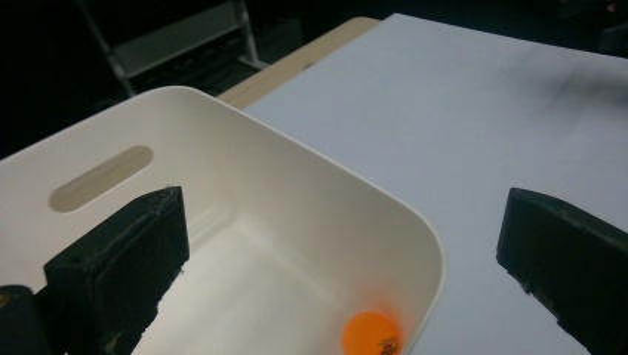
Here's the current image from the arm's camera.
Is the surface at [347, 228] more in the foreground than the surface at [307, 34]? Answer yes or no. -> yes
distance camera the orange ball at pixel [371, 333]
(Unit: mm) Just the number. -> 237
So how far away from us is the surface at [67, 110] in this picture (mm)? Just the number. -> 1311
